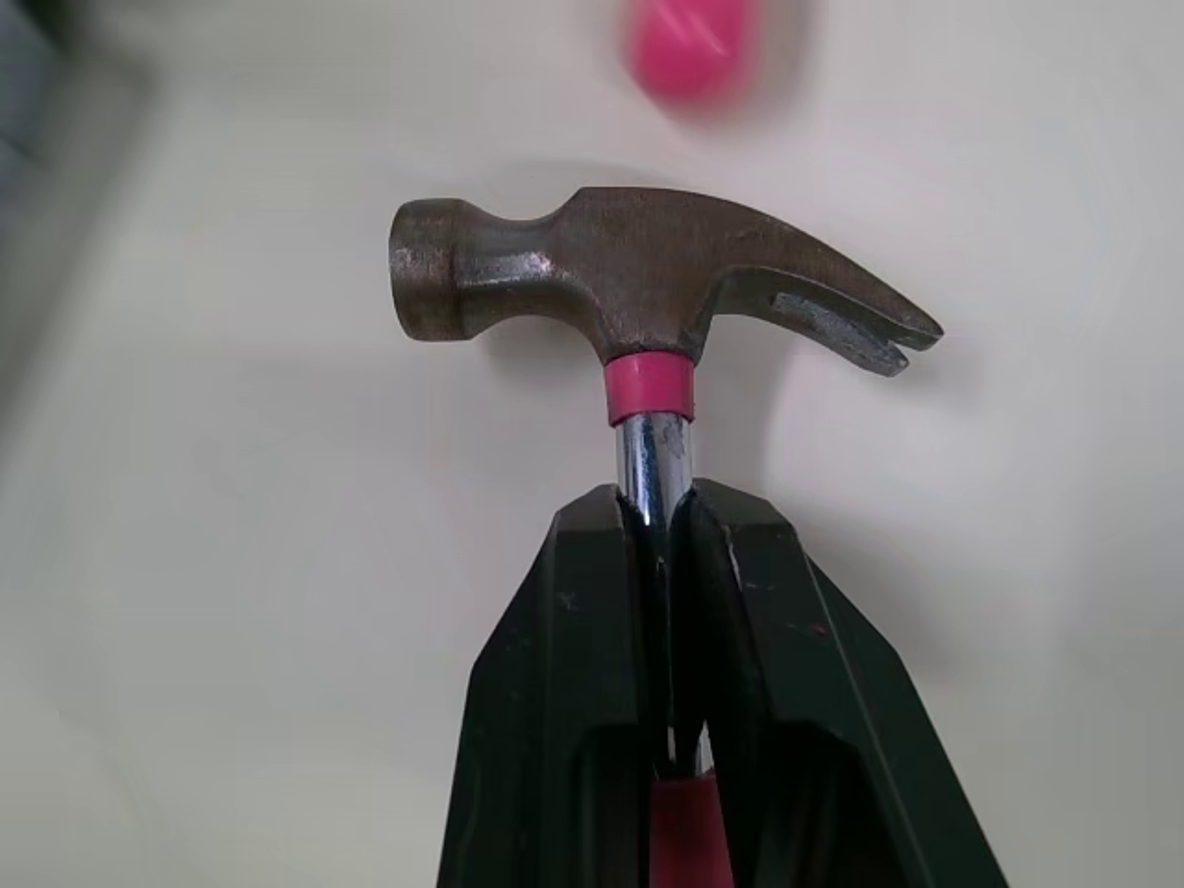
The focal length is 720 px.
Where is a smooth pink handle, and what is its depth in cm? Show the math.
Position in the image: (692, 45)
Opposite edges: (633, 49), (752, 49)
Apparent span = 752 − 633 = 119 px
True span ≈ 1.9 cm
Depth = focal length × true span ÷ apparent span = 720 × 1.9 ÷ 119 = 11.5 cm
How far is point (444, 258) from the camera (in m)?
0.100
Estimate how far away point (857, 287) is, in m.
0.102
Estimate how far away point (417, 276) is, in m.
0.100
